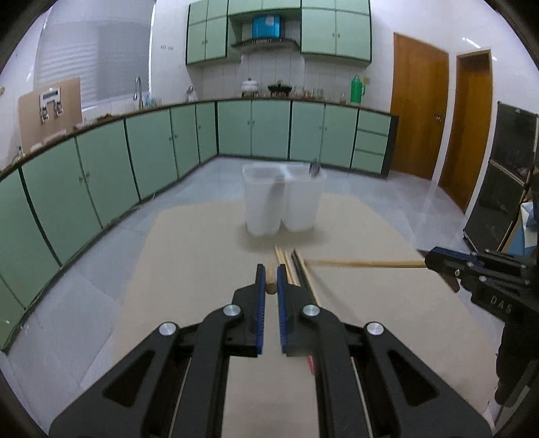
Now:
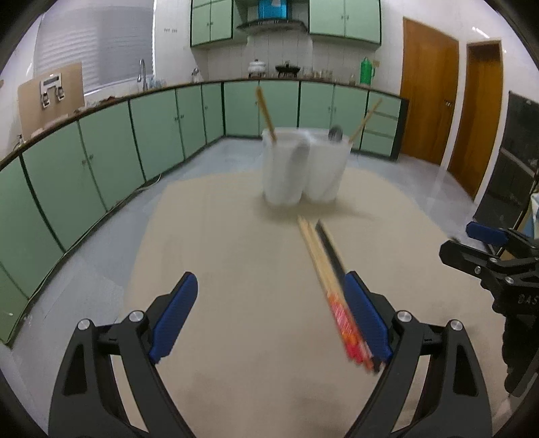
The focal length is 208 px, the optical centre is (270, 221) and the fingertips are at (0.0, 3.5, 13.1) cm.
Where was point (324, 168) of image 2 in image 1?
[300, 201]
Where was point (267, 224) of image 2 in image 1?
[247, 253]
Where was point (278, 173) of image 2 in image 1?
[255, 207]
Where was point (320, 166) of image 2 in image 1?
[296, 199]
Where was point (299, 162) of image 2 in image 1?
[277, 196]
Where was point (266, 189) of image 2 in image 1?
[247, 220]
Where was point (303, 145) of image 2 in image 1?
[279, 181]
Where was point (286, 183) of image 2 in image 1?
[264, 216]
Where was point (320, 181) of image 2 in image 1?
[297, 212]
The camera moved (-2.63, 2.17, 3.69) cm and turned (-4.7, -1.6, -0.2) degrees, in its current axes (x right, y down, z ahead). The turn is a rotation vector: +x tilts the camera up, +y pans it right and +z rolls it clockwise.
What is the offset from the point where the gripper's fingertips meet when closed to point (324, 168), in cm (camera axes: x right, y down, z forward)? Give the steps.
In image 1: (300, 201)
Lens distortion: too large to triangulate
Depth ≈ 33.3 cm
Right of the camera ≈ 9.1 cm
Down from the camera ≈ -8.8 cm
From the fingertips = (right, down, depth) − fingertips = (9.1, -8.8, 33.3) − (0.0, 3.5, 13.1) = (9.1, -12.3, 20.2) cm
If I closed now, would that point be between the fingertips? no
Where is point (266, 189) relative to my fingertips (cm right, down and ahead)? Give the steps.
In image 1: (247, 220)
Lens distortion: small
Without the rotation = (247, 220) rotated by (4.7, 1.6, 0.2) degrees = (253, 203)
Shift in y = 203 − 189 = 14 px
Pixels from centre = 203 − 221 = -18 px
Depth = (focal length × move down − pixels from centre × move ahead) ÷ shift = (208 × 2.17 − (-18) × 3.69) ÷ 14 = (451.36 − (-66.42)) ÷ 14 = 517.78 ÷ 14 = 37.0 cm
Right of the camera = (x − centre x) × depth ÷ focal length = (266 − 270) × 37.0 ÷ 208 = -0.7 cm
Down from the camera = (y − centre y) × depth ÷ focal length = (189 − 221) × 37.0 ÷ 208 = -5.7 cm
From the fingertips = (right, down, depth) − fingertips = (-0.7, -5.7, 37.0) − (0.0, 3.5, 13.1) = (-0.7, -9.2, 23.9) cm
If I closed now, would that point be between the fingertips? no
